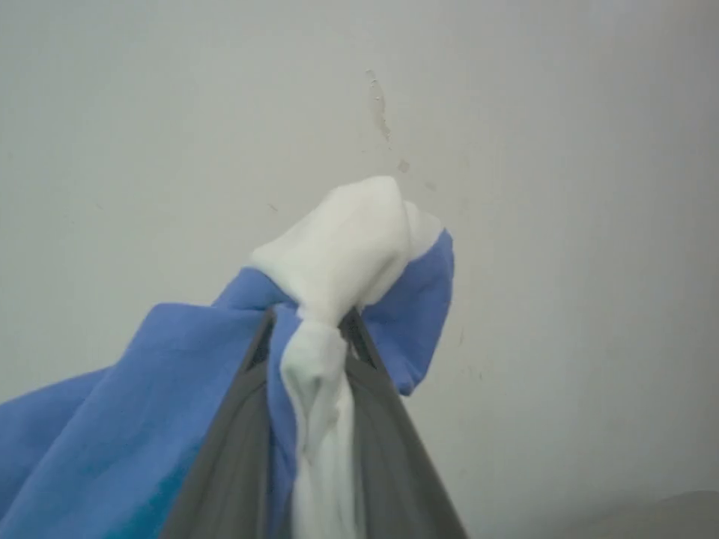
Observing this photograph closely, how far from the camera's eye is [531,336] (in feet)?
1.82

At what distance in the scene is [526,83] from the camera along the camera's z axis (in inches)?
20.35

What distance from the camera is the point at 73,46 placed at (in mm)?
359

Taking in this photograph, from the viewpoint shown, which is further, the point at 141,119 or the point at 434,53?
the point at 434,53

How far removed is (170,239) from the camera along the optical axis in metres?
0.40

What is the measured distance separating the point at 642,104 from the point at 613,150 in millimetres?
89

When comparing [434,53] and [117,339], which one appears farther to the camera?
[434,53]

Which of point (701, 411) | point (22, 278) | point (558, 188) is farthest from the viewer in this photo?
point (701, 411)

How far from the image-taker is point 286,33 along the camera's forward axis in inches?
16.65

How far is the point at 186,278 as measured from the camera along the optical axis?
0.41 m

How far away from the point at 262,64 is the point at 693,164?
68.5 cm

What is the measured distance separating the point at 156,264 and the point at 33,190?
152 mm

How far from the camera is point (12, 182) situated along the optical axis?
0.35 metres

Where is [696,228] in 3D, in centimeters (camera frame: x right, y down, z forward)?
(54.9, -6.7, 63.3)

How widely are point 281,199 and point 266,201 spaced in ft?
0.06

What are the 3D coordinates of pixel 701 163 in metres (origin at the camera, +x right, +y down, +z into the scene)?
(0.553, -0.172, 0.622)

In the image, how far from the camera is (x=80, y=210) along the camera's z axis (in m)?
0.37

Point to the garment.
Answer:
[326, 300]
